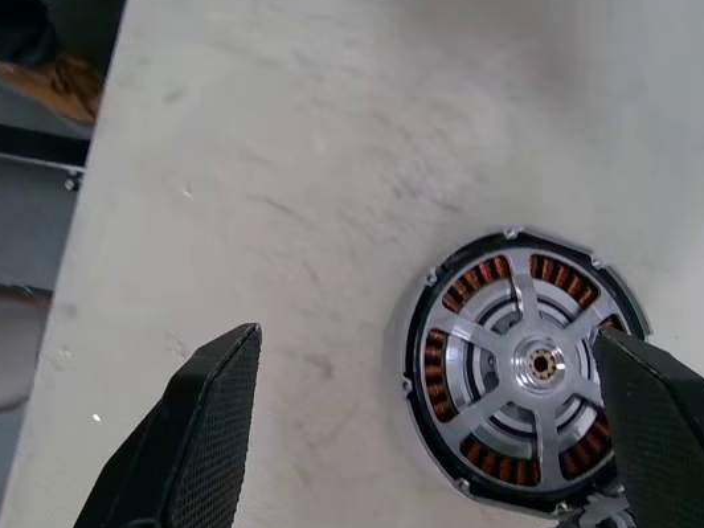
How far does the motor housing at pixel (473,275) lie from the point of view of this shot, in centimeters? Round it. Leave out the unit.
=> 17
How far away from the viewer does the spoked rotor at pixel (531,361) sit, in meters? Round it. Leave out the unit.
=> 0.16
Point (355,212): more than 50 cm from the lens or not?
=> no
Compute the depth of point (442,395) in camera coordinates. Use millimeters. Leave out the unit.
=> 159
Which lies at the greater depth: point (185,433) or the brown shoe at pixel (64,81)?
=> brown shoe at pixel (64,81)
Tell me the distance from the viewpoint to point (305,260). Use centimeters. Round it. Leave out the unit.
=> 19
